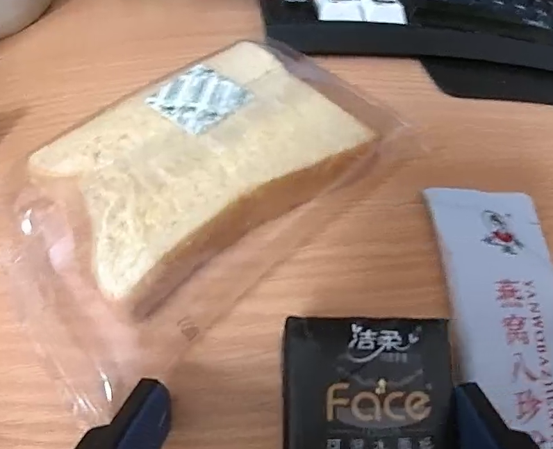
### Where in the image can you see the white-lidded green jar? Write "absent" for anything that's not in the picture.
absent

